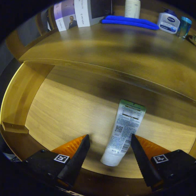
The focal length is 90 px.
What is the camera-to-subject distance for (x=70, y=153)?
0.08 meters

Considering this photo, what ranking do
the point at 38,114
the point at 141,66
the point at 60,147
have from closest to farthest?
the point at 141,66
the point at 60,147
the point at 38,114

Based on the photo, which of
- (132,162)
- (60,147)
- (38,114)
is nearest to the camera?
(60,147)

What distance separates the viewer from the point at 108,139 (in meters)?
0.16

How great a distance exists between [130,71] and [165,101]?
15.4 centimetres

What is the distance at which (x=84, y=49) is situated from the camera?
9.5 centimetres

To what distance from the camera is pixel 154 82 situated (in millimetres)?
63

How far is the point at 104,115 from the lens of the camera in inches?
6.91

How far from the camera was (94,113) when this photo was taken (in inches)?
7.11

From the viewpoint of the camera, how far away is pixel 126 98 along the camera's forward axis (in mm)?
180

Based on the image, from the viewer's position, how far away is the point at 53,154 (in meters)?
0.07

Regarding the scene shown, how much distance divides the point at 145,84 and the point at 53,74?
10.24 inches

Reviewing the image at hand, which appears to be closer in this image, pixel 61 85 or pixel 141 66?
pixel 141 66

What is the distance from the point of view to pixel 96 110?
0.18 m

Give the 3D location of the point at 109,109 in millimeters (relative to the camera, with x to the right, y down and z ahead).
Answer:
(22, 26, 178)

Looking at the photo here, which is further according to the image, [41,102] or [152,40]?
[41,102]

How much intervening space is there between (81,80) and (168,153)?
0.754 ft

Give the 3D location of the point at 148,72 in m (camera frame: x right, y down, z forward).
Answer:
(0.044, -0.027, 0.068)

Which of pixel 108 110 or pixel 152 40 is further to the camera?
pixel 108 110

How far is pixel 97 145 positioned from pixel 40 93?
0.728 ft

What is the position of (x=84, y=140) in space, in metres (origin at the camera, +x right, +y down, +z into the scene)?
(-0.023, 0.075, 0.124)

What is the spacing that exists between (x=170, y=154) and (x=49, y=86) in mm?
297

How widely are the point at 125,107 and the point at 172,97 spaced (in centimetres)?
9.6
